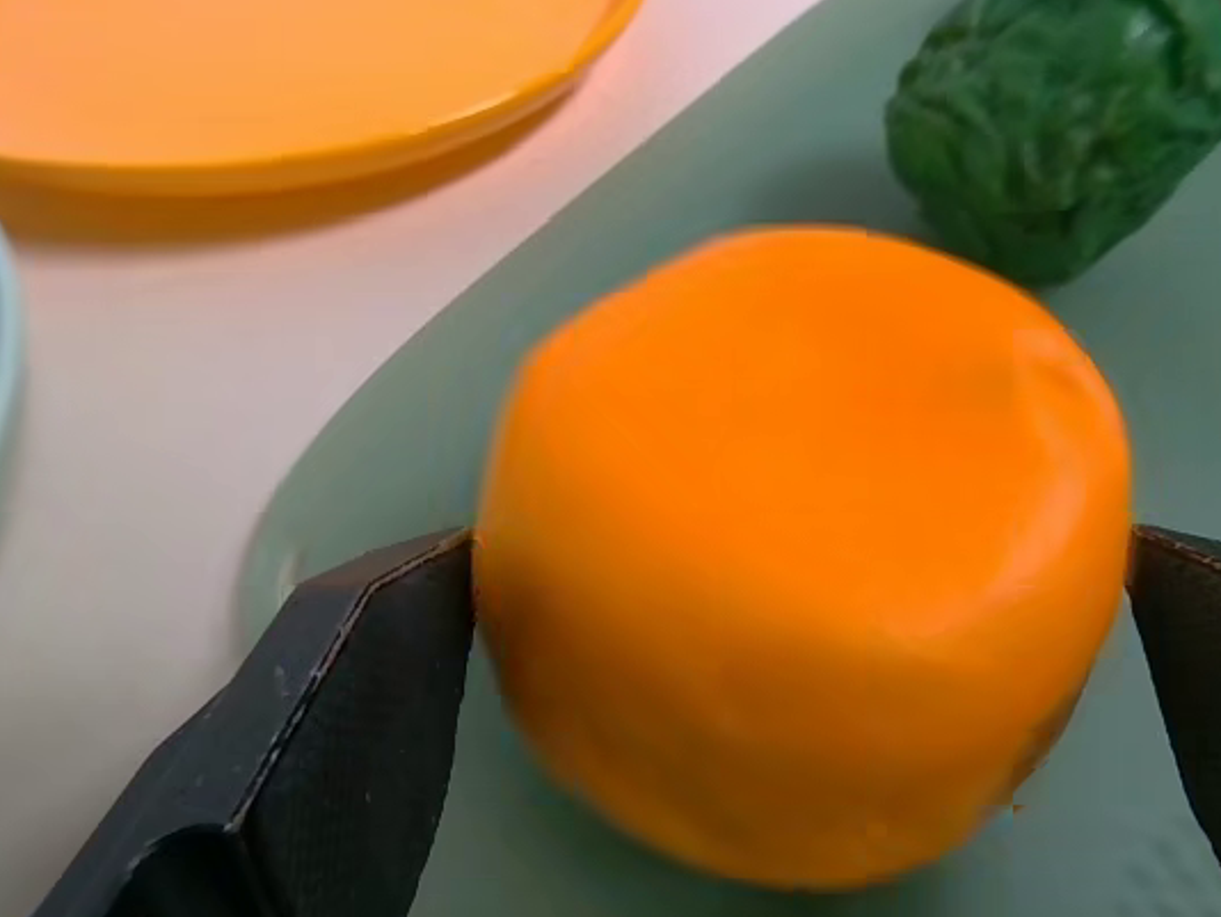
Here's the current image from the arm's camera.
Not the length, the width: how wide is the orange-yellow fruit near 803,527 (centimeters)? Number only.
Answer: 5.9
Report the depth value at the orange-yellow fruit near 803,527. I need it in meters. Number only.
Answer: 0.074
